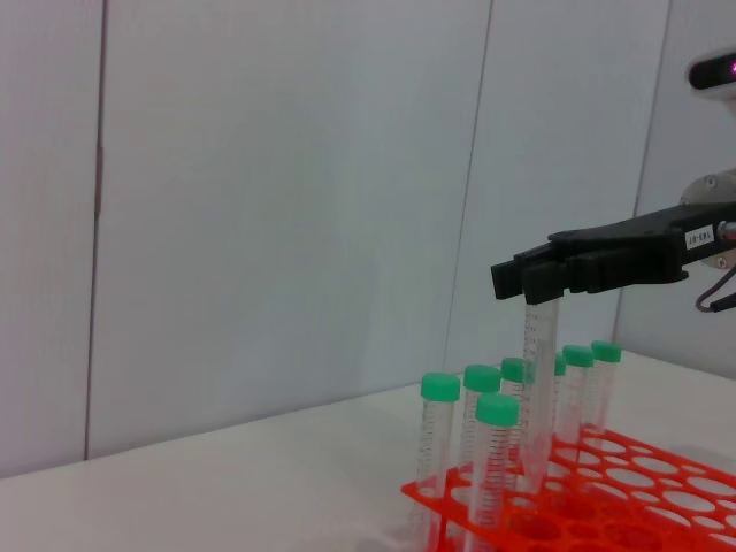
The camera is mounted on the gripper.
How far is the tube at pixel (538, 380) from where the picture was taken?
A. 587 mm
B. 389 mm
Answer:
B. 389 mm
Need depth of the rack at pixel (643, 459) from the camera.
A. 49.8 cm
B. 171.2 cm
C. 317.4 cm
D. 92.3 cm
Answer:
A. 49.8 cm
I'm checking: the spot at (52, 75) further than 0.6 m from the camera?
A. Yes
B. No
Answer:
B. No
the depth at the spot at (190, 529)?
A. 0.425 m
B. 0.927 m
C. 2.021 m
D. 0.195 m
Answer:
A. 0.425 m
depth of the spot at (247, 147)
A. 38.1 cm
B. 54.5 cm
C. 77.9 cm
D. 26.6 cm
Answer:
B. 54.5 cm
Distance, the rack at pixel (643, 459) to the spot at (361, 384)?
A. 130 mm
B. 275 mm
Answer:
B. 275 mm
